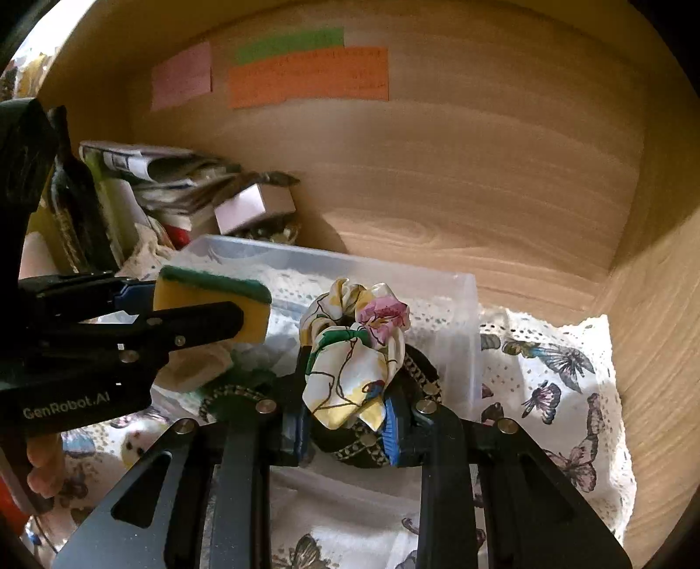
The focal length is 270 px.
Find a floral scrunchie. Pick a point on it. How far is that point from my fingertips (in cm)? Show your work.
Where the fingertips would meet: pixel (345, 364), depth ≈ 12.9 cm
Floral scrunchie: pixel (353, 327), depth ≈ 10.5 cm
Forward = object depth − fingertip depth = 10.5 − 12.9 = -2.4 cm
Right of the fingertips ≈ 0.3 cm
Down from the fingertips ≈ -2.2 cm
Straight-line distance = √(forward² + right² + down²) = √((-2.4)² + 0.3² + (-2.2)²) = 3.3 cm
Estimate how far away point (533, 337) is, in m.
0.21
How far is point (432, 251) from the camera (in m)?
0.32
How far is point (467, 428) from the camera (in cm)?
7.0
